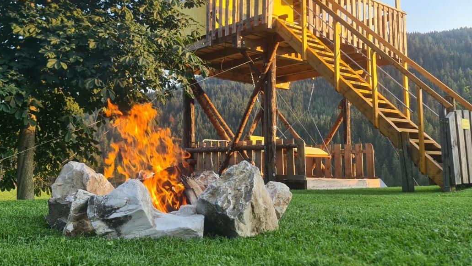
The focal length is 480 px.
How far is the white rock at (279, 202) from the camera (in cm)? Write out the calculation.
Opposite edges: (269, 181), (282, 216)
Actual size: about 37.4 cm
Apparent size = sqrt((282 - 269)^2 + (216 - 181)^2) = 37 px
Distance = focal length * actual size / apparent size = 480 * 37.4 / 37 = 485.2 cm
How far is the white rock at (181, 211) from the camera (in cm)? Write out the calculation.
Opposite edges: (169, 213), (196, 210)
Actual size: about 25.4 cm
Apparent size = sqrt((196 - 169)^2 + (213 - 210)^2) = 27 px
Distance = focal length * actual size / apparent size = 480 * 25.4 / 27 = 451.6 cm
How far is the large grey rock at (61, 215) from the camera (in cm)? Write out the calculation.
Opposite edges: (70, 195), (61, 231)
Actual size: about 35.1 cm
Apparent size = sqrt((70 - 61)^2 + (231 - 195)^2) = 37 px
Distance = focal length * actual size / apparent size = 480 * 35.1 / 37 = 455.4 cm
